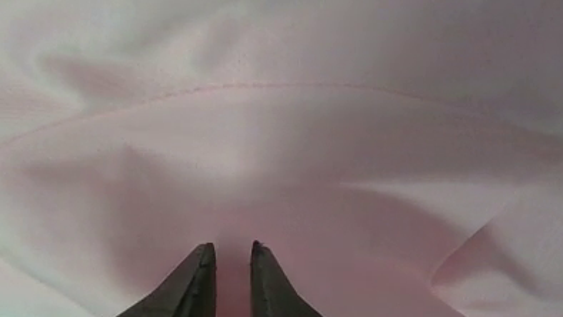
**Question:** How far must the arm move sideways so the gripper is aligned with the pink cloth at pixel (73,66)? Answer in a sentence.
**Answer:** The side offset from the fingertips to the pink cloth works out to 4.2 centimetres left.

